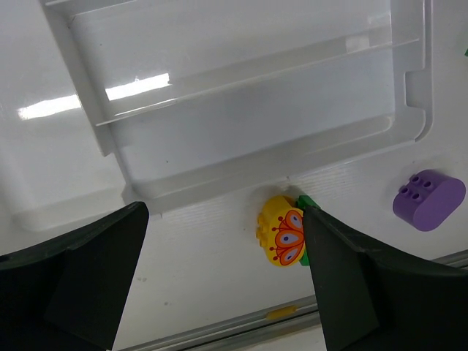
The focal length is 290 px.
- the purple lego depth along approach from the fingertips: 9 centimetres.
- side offset from the gripper to the purple lego: Right: 20 centimetres.
